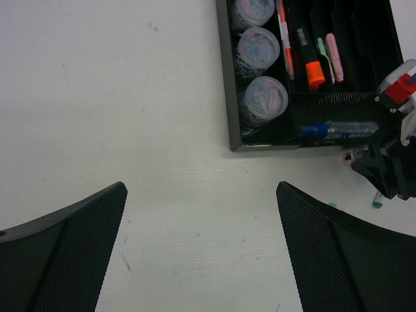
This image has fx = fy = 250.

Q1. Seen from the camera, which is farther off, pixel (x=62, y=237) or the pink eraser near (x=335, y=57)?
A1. the pink eraser near (x=335, y=57)

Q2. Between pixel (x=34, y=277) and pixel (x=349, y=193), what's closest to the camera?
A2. pixel (x=34, y=277)

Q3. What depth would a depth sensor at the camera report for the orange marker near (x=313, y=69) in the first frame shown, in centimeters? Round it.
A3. 39 centimetres

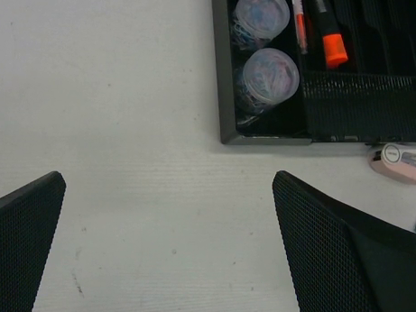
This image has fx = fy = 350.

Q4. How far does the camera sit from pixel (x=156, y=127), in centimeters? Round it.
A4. 38 centimetres

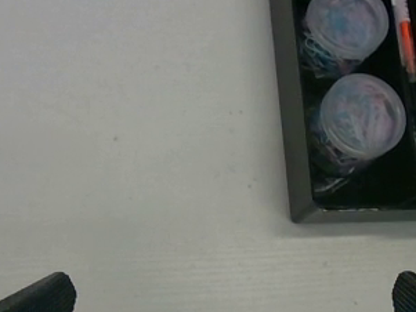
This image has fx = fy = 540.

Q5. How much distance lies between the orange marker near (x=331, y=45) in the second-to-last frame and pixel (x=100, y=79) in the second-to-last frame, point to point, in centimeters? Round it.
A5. 27 centimetres

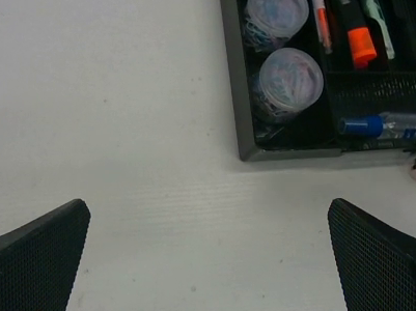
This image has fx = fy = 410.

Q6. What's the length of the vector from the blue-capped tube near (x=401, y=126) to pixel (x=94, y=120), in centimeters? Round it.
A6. 30 centimetres

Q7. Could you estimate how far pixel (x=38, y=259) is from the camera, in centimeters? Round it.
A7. 12 centimetres

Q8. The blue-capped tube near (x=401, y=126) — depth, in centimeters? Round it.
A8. 40 centimetres

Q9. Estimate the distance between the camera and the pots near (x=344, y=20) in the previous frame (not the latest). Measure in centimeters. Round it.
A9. 40 centimetres

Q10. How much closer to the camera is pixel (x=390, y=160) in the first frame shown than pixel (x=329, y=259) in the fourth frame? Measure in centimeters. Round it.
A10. 9 centimetres

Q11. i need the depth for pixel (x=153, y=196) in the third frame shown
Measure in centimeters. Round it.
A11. 38 centimetres

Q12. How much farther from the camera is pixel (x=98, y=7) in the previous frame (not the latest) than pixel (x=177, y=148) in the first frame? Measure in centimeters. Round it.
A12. 7 centimetres

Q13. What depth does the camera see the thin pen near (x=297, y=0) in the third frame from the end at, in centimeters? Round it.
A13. 45 centimetres

